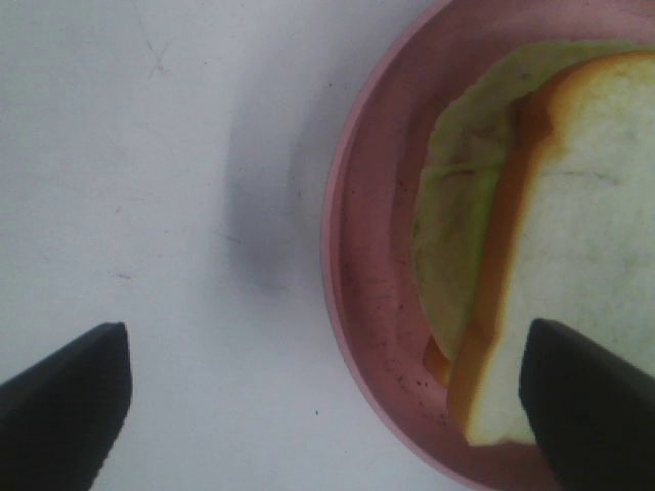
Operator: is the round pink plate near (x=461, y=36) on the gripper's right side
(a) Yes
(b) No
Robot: (a)
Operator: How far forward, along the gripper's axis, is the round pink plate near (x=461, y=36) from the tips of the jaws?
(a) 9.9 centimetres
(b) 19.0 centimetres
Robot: (a)
